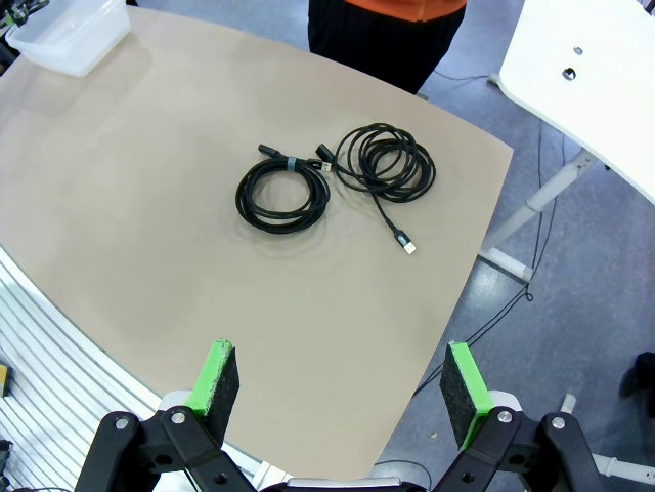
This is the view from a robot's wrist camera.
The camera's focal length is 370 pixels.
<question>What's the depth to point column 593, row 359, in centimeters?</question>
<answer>131.0 centimeters</answer>
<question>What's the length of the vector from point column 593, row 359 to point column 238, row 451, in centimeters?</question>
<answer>154.1 centimeters</answer>
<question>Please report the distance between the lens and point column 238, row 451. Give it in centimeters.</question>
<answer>54.3 centimeters</answer>
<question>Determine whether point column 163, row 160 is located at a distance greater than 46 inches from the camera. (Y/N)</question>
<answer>N</answer>
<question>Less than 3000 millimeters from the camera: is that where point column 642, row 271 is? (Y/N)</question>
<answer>Y</answer>
